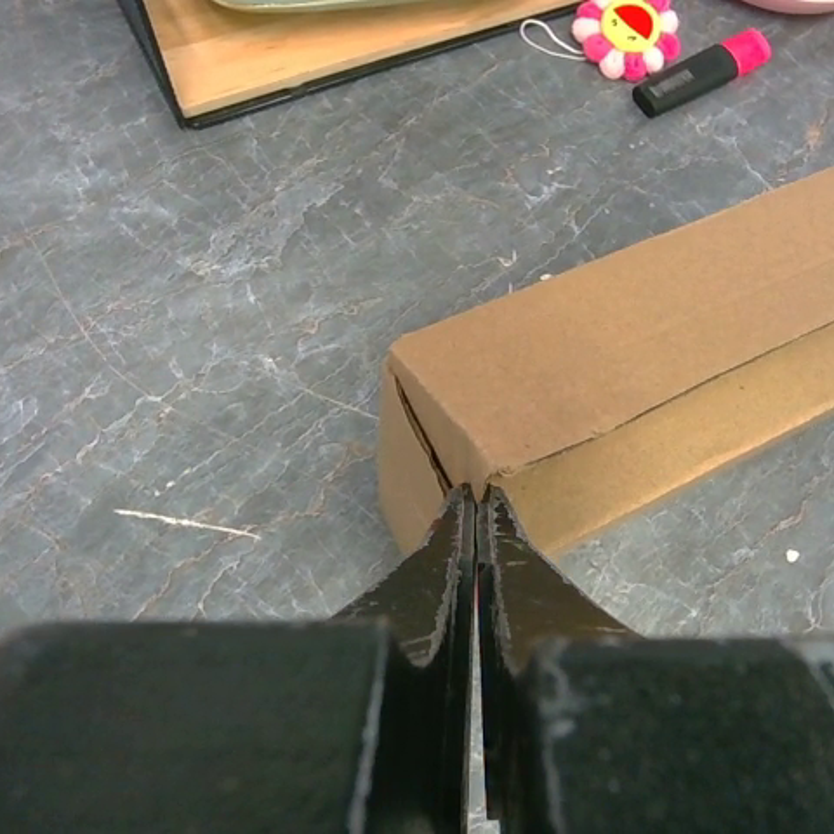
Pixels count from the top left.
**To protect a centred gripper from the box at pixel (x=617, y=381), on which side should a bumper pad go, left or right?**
Right

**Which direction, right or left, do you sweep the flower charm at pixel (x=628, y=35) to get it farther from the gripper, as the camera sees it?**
Right

